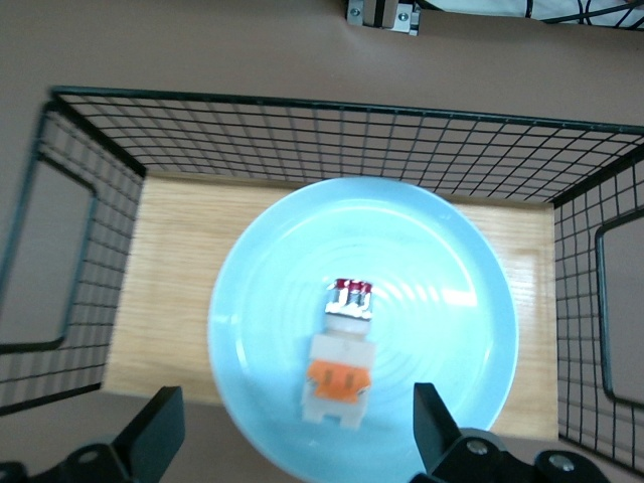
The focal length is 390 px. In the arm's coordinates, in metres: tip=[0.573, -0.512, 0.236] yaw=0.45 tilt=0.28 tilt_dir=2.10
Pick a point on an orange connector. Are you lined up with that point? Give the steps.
Orange connector: at (342, 363)
Spot straight below the gripper: (309, 376)
Gap right in the picture ~ 0.018 m
Gap up in the picture ~ 0.006 m
Picture right, in the arm's axes = (cos(yaw), sin(yaw)) = (cos(0.45), sin(0.45)) = (0.900, 0.435)
Picture up, in the arm's axes = (-sin(yaw), cos(yaw)) = (-0.435, 0.900)
Move = gap right * picture right + gap up * picture up = 0.018 * (0.900, 0.435) + 0.006 * (-0.435, 0.900) = (0.014, 0.013) m
Target = tip + move = (0.573, -0.512) + (0.014, 0.013) = (0.587, -0.499) m
Length of the move = sqrt(0.014**2 + 0.013**2) = 0.019 m
Lined up (within 0.02 m)? 0.019 < 0.02, so yes
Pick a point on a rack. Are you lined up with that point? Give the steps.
Rack: at (182, 273)
Spot straight below the gripper: (309, 376)
Gap right in the picture ~ -0.086 m
Gap up in the picture ~ 0.063 m
Picture right, in the arm's axes = (cos(yaw), sin(yaw)) = (cos(0.45), sin(0.45)) = (0.900, 0.435)
Picture up, in the arm's axes = (-sin(yaw), cos(yaw)) = (-0.435, 0.900)
Move = gap right * picture right + gap up * picture up = -0.086 * (0.900, 0.435) + 0.063 * (-0.435, 0.900) = (-0.105, 0.019) m
Target = tip + move = (0.573, -0.512) + (-0.105, 0.019) = (0.468, -0.493) m
Length of the move = sqrt((-0.105)**2 + 0.019**2) = 0.107 m
Lined up (within 0.02 m)? 0.107 >= 0.02, so no
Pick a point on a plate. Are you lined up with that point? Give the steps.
Plate: at (442, 332)
Spot straight below the gripper: (309, 376)
Gap right in the picture ~ 0.082 m
Gap up in the picture ~ 0.020 m
Picture right, in the arm's axes = (cos(yaw), sin(yaw)) = (cos(0.45), sin(0.45)) = (0.900, 0.435)
Picture up, in the arm's axes = (-sin(yaw), cos(yaw)) = (-0.435, 0.900)
Move = gap right * picture right + gap up * picture up = 0.082 * (0.900, 0.435) + 0.020 * (-0.435, 0.900) = (0.065, 0.054) m
Target = tip + move = (0.573, -0.512) + (0.065, 0.054) = (0.638, -0.458) m
Length of the move = sqrt(0.065**2 + 0.054**2) = 0.085 m
Lined up (within 0.02 m)? 0.085 >= 0.02, so no
